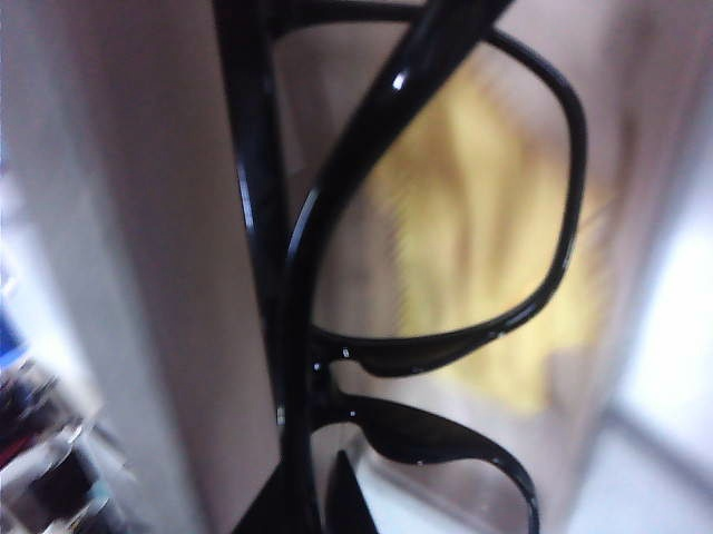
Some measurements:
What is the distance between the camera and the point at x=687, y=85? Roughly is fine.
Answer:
86 millimetres
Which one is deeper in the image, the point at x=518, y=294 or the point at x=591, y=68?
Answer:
the point at x=518, y=294
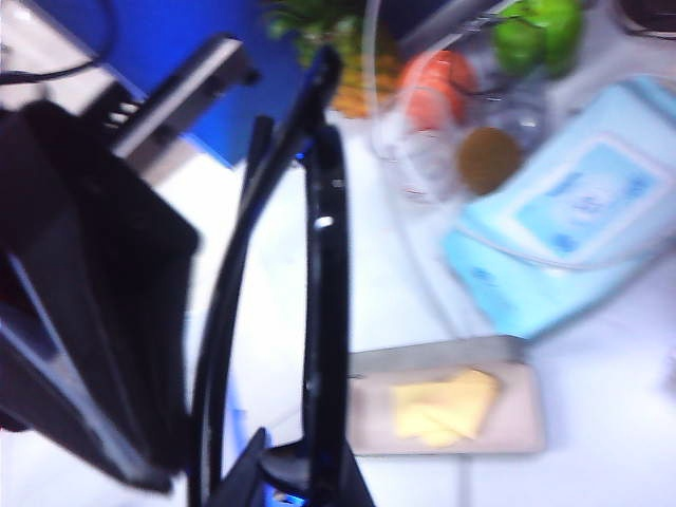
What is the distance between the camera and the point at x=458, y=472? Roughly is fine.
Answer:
372 millimetres
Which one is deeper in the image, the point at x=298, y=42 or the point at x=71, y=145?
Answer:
the point at x=298, y=42
